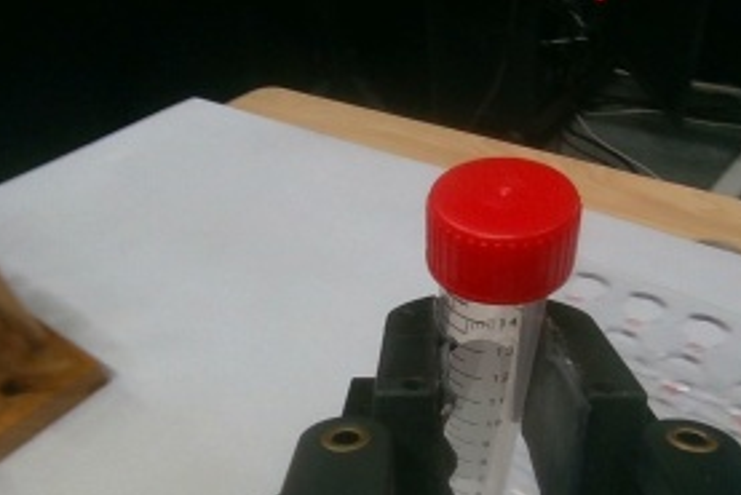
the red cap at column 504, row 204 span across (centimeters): 1.6
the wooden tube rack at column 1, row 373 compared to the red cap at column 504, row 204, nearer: red cap
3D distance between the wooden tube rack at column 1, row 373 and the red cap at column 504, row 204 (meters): 0.343
